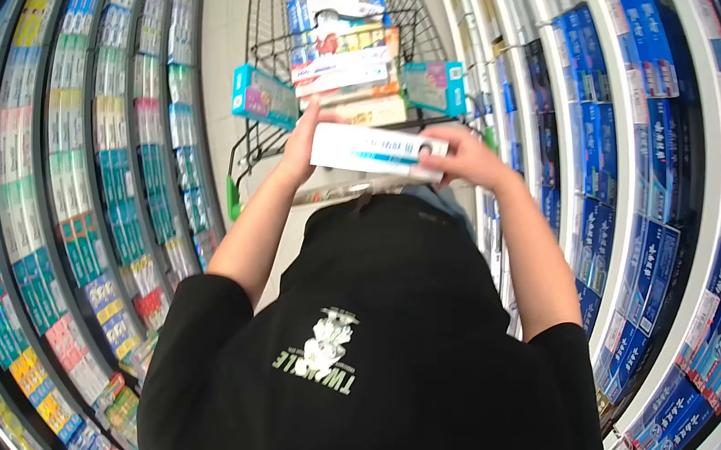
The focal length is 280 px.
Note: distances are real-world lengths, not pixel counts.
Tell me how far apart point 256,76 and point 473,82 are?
3.112ft

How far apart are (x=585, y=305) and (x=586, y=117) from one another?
0.482 m

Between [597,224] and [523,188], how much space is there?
0.369 m

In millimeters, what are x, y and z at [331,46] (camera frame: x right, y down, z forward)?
(-102, -594, 786)

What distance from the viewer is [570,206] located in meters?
0.572

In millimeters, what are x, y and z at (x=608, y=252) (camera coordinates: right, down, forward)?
(565, 62, 443)

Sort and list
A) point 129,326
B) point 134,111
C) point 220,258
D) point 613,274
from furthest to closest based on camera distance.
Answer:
point 134,111 → point 129,326 → point 613,274 → point 220,258

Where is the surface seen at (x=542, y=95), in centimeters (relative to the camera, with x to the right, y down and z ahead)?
(53.9, -39.1, 63.5)

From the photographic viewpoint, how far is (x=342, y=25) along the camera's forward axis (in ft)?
2.568

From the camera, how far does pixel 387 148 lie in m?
0.365

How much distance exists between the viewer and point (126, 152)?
0.863m

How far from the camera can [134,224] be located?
0.917m

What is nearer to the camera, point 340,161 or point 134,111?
point 340,161

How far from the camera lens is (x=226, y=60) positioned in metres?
1.343

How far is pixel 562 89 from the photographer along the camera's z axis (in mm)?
491

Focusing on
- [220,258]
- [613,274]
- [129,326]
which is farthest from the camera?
[129,326]

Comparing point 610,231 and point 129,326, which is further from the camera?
point 129,326

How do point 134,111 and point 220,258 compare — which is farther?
point 134,111

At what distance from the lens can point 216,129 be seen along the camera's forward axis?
57.73 inches

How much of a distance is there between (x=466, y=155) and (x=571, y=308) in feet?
0.865

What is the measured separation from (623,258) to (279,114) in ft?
2.764

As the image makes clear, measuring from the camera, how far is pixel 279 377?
0.181m

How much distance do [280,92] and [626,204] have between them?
0.804 meters
